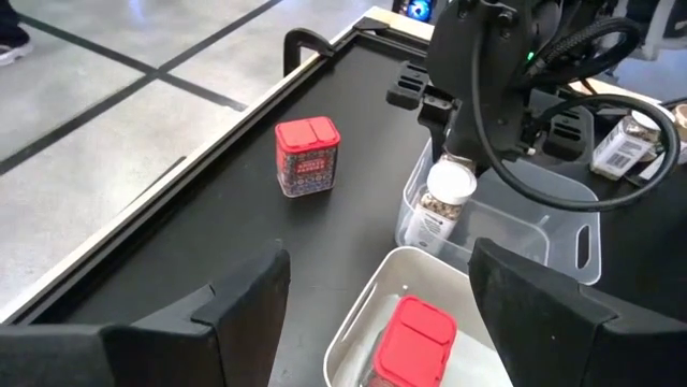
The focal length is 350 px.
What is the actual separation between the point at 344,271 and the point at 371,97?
0.330 m

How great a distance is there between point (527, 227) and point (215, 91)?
1839mm

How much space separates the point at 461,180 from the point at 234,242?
9.74 inches

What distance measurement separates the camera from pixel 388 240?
1.345ft

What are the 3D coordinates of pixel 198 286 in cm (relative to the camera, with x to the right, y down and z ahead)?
(-14.9, 9.0, 34.6)

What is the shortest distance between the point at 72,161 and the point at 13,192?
0.227 m

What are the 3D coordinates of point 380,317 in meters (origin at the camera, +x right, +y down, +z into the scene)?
(0.033, 0.119, 0.341)

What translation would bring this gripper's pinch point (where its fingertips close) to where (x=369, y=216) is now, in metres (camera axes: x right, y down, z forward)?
(0.018, 0.005, 0.319)

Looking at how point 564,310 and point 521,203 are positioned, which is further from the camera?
point 521,203

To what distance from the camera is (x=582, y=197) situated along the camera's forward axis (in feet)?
1.272

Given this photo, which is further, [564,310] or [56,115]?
[56,115]

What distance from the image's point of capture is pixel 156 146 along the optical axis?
1.586 m

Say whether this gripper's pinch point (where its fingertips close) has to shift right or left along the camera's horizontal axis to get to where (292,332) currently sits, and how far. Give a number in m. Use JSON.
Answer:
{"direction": "left", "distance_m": 0.061}

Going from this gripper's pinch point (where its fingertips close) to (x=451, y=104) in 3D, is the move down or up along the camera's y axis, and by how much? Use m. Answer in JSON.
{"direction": "up", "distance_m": 0.106}

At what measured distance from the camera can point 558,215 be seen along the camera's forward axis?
418 mm

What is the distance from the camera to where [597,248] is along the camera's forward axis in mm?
331

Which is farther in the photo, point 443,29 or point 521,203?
point 521,203

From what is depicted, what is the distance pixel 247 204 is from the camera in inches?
16.48

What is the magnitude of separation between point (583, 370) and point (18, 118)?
2245 millimetres

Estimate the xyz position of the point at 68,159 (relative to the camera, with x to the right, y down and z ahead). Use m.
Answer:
(-1.203, -0.161, 1.483)

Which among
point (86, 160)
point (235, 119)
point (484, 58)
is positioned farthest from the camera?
point (86, 160)

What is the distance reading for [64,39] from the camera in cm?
206.0

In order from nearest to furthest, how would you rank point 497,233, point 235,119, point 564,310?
point 564,310
point 497,233
point 235,119

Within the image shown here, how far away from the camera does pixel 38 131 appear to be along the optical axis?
1567 millimetres

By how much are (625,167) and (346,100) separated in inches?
16.93

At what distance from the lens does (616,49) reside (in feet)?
0.702

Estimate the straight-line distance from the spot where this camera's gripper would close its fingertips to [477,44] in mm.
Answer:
162
